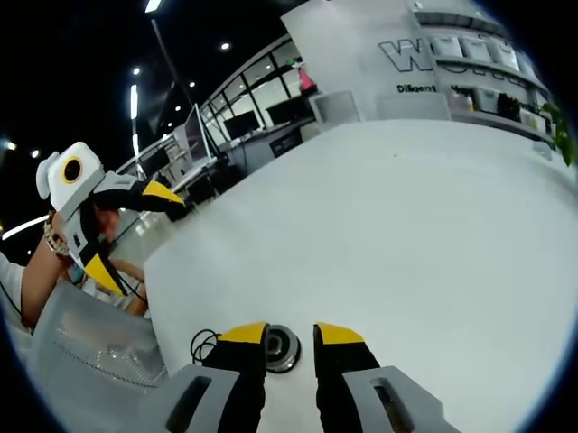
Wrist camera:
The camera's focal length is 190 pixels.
spatial distance the wheel at pixel (281, 347) to pixel (236, 214): 34.5 cm
camera distance pixel (364, 80) minus pixel (392, 153): 108.6 cm
pixel (293, 385) / pixel (364, 80) distance: 236.4 cm
